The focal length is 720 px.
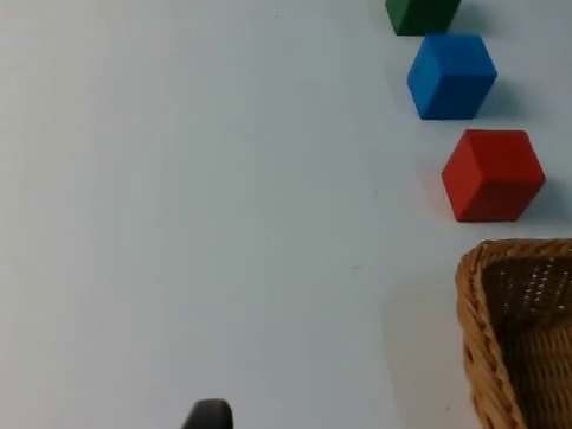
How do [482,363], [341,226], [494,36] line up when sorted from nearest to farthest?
[482,363], [341,226], [494,36]

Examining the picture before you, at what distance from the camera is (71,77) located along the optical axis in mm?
590

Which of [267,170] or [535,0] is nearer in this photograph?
[267,170]

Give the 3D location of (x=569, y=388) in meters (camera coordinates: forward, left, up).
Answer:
(0.486, -0.187, -0.115)

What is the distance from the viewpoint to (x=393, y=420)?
451 millimetres

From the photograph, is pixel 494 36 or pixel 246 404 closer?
pixel 246 404

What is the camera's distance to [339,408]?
1.475 feet

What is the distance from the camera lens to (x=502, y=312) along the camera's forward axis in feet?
1.613

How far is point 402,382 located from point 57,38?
0.399m

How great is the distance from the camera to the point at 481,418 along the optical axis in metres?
0.455

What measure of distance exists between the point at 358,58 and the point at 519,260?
278 mm

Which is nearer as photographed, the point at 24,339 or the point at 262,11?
the point at 24,339

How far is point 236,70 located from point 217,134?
0.079m

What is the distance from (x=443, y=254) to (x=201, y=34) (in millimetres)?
290

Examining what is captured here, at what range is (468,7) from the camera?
2.432 feet

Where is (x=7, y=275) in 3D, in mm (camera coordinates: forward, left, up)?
(468, 180, -40)

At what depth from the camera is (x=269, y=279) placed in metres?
0.500

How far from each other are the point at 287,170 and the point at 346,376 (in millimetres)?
176

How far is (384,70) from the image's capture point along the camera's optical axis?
0.661 metres

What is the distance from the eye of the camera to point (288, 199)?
548 millimetres

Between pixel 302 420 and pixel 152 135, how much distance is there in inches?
9.93

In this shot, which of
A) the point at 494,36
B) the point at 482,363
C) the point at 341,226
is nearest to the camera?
the point at 482,363

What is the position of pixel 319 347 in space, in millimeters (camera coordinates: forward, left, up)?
(473, -22, -87)
